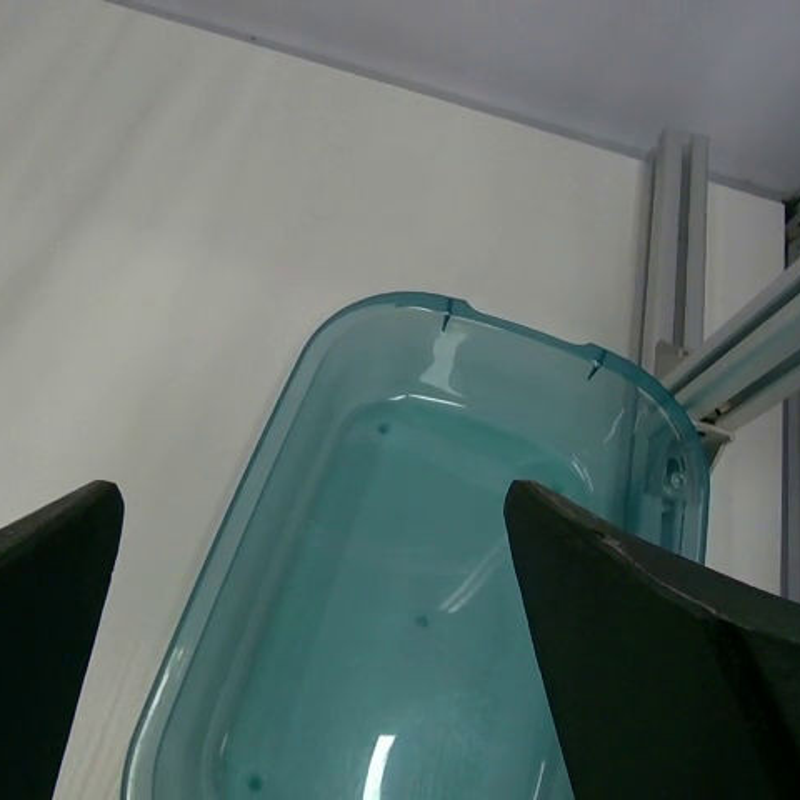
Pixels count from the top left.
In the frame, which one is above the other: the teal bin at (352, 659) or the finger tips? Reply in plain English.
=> The finger tips appear above the teal bin at (352, 659) in the frame.
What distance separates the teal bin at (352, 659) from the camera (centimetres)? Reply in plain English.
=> Looking through the camera, the teal bin at (352, 659) is about 39.9 cm away.
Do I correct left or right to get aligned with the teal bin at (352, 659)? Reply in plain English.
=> From the hand's current position, the teal bin at (352, 659) is to the right.
